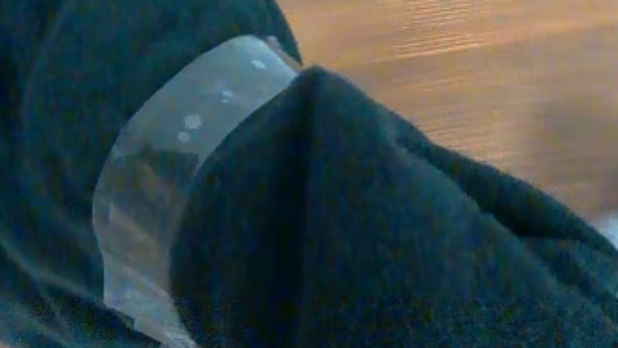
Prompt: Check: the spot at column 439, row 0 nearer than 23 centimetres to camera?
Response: nope

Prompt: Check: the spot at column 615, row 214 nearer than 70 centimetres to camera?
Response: yep

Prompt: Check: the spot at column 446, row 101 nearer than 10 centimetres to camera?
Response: nope

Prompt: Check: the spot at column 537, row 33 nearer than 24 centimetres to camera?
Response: nope

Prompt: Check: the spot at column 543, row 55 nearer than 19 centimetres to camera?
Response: nope

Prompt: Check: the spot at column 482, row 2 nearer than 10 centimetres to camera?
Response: nope

